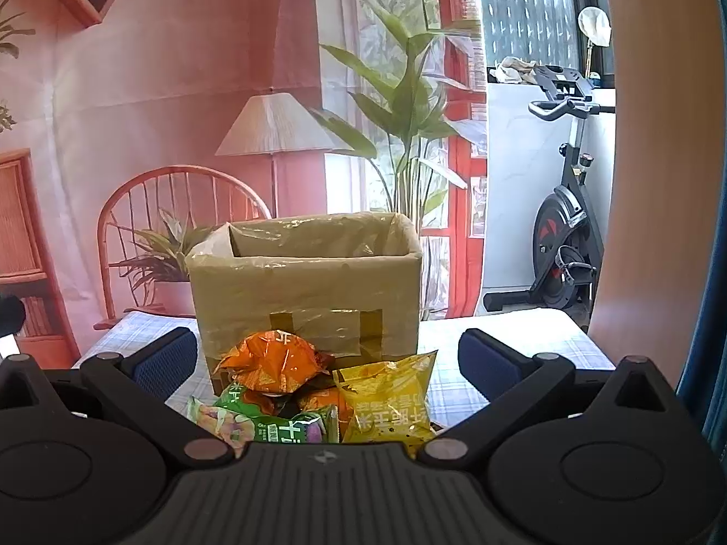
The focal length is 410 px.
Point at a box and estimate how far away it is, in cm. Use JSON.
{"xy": [307, 299], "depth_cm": 49.4}
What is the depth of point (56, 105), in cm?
70.7
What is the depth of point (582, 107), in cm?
117.9
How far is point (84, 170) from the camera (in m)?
0.759
